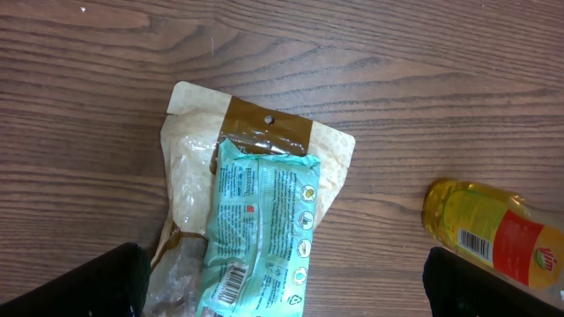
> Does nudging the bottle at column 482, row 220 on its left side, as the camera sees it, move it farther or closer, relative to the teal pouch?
farther
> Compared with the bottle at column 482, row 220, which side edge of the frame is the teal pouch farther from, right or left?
right
